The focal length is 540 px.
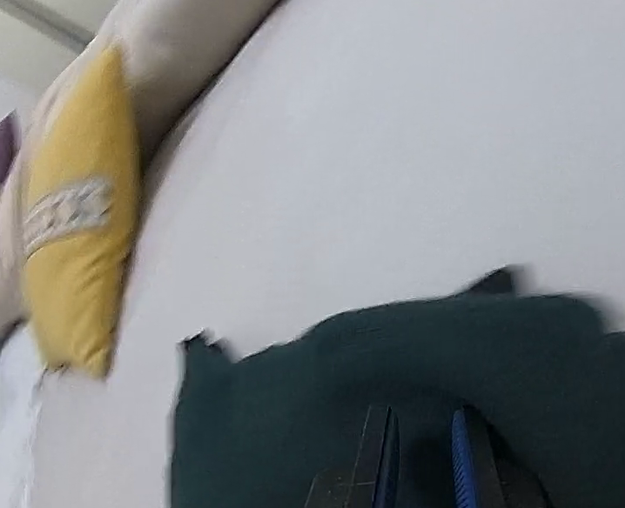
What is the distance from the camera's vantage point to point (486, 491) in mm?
85

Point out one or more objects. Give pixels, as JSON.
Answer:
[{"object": "garment", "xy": [267, 425]}]

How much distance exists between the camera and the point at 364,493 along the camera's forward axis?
86 mm

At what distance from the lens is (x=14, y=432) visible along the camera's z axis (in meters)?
1.053

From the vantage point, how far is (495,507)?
0.080 meters
